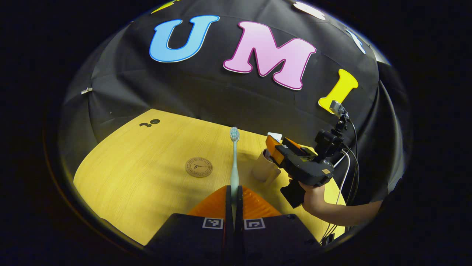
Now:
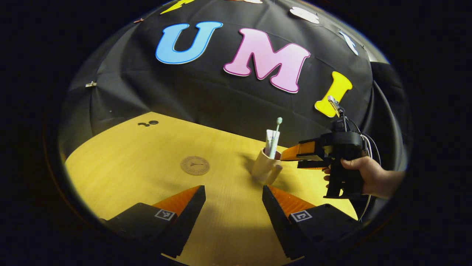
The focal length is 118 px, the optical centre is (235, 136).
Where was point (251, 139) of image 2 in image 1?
[252, 134]
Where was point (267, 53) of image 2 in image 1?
[270, 48]
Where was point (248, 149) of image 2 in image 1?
[249, 146]
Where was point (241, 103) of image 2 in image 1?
[242, 100]
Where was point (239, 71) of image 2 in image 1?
[240, 68]
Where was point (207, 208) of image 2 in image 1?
hidden
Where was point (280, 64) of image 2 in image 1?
[284, 60]
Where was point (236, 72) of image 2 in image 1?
[237, 69]
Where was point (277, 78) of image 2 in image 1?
[280, 74]
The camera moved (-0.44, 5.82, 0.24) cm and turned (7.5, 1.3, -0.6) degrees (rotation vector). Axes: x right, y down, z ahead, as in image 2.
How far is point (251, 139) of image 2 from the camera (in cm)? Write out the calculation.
In image 1: (252, 134)
Lens distortion: small
With the camera's turn undone = (252, 134) rotated by (-7.5, -1.3, 0.6) degrees = (249, 150)
Parallax in y = 150 − 139 = 11 px
Pixels from centre = 150 − 136 = 14 px
Depth = (focal length × move down − pixels from centre × move ahead) ÷ parallax = (118 × 5.82 − 14 × 0.24) ÷ 11 = (686.76 − 3.36) ÷ 11 = 683.4 ÷ 11 = 62.1 cm
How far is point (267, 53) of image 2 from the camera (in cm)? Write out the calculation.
In image 1: (270, 48)
Lens distortion: too large to triangulate
Estimated depth ≈ 38.9 cm
